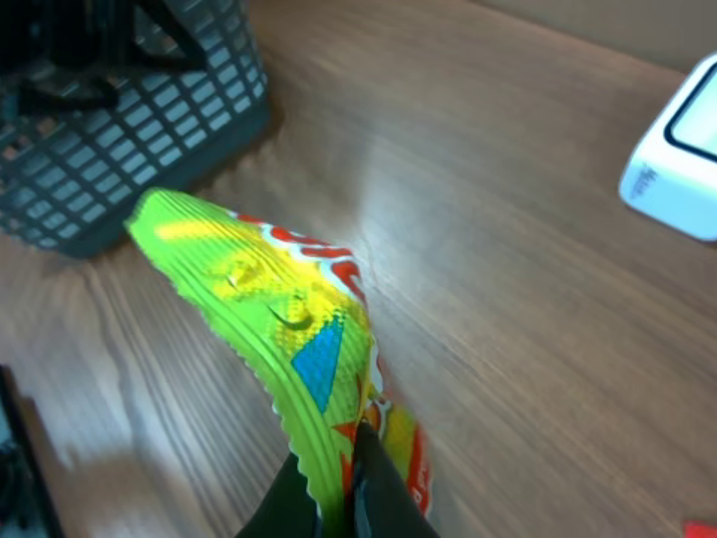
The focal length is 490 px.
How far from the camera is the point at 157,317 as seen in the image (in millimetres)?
506

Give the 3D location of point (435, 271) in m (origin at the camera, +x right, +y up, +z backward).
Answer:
(0.071, -0.002, -0.457)

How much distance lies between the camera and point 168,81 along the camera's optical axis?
49.0cm

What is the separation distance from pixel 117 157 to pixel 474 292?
1.297 feet

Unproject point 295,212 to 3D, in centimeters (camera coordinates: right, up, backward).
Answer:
(-7.1, 6.2, -53.5)

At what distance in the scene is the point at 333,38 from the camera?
0.683 m

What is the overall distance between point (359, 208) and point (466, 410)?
23.5cm

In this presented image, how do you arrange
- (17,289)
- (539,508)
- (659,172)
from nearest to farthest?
(539,508) → (659,172) → (17,289)

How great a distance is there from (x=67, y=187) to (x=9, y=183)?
0.054m

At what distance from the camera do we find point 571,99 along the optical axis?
0.523m

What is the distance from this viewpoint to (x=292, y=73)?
2.184 feet

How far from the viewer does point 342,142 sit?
0.573 metres

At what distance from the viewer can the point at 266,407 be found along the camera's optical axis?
0.427 metres

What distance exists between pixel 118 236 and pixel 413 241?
362 mm

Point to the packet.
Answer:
(266, 311)

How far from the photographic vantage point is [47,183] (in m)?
0.478

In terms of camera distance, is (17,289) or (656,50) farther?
(17,289)

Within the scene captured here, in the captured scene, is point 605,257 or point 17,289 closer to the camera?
point 605,257
